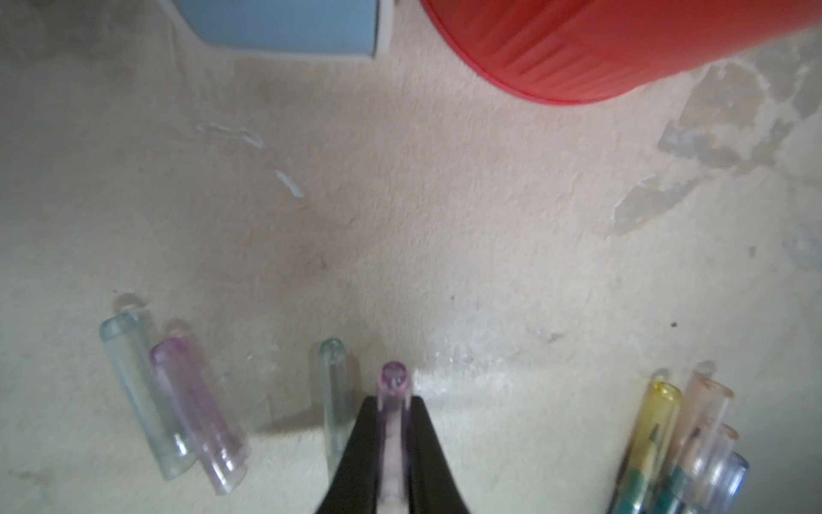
What planar nudge makes the fingers point straight at the translucent pink plastic cap at pixel [221, 450]? Measure in centimetres. No need to be exact.
Left: 6 centimetres / down: 1 centimetre.
